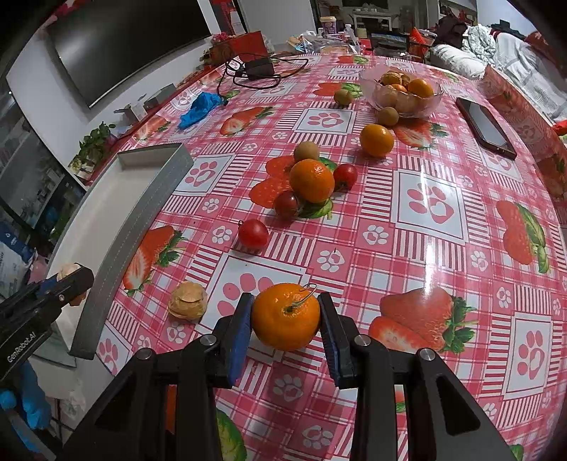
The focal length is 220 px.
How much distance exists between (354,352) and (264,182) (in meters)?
0.179

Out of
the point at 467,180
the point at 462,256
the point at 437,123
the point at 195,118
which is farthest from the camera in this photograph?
the point at 195,118

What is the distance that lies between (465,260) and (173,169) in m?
0.313

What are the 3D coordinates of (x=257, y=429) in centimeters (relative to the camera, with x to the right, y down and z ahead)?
(-1.9, 12.2, 10.3)

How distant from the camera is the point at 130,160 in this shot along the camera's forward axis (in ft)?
0.998

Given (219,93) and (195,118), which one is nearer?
(195,118)

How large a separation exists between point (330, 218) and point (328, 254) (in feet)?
0.108

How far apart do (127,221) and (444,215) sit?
30.4cm

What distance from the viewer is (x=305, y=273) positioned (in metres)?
0.155

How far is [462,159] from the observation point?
7.06 inches

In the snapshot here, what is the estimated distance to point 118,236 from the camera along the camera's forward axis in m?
0.174

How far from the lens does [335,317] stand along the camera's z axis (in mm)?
94

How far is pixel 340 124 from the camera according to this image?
0.243m

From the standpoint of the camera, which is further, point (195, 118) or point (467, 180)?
point (195, 118)

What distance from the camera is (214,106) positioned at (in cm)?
36.0

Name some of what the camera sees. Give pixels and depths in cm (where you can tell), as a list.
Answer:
- brown fruit [307, 151]: 19.4 cm
- large mandarin [312, 180]: 16.0 cm
- orange mandarin [285, 316]: 9.5 cm
- blue cloth [200, 108]: 35.5 cm
- glass bowl [431, 101]
- dark tomato [285, 204]: 16.9 cm

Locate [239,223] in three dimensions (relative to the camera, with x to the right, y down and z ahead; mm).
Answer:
(-42, -16, 191)

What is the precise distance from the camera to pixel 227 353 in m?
0.072
